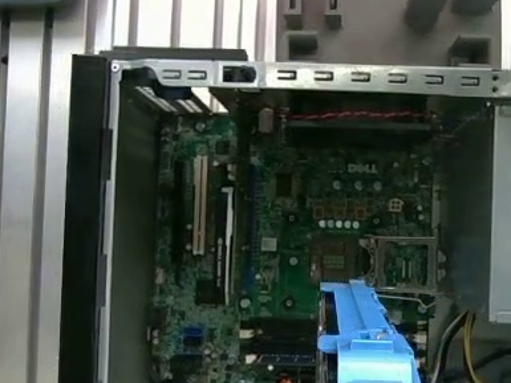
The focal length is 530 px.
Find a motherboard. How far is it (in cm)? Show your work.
Location: (271, 212)
Endpoints: (157, 245), (439, 259)
Size in the image = √((439 - 157)² + (259 - 245)²) = 282 px
Actual size ≈ 24.5 cm
Depth = focal length · actual size / size in the image = 530 · 24.5 / 282 = 46.0 cm
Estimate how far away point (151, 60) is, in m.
0.313
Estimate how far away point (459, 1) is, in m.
0.470
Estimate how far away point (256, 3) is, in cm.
49.2
